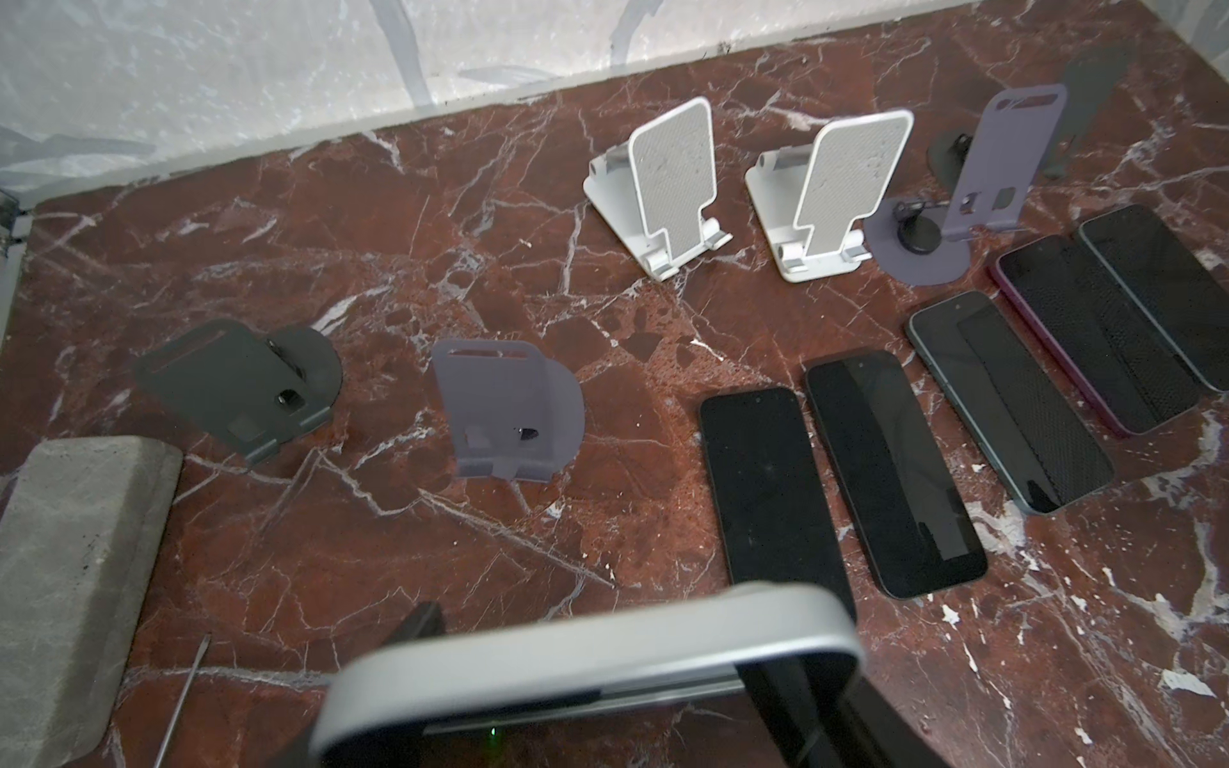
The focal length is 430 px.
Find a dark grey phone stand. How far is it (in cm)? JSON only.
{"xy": [253, 390], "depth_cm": 26.3}
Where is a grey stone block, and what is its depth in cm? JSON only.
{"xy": [100, 481], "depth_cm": 25.6}
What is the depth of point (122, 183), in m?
0.380
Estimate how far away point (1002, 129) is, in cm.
26.9
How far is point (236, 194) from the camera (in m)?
0.373
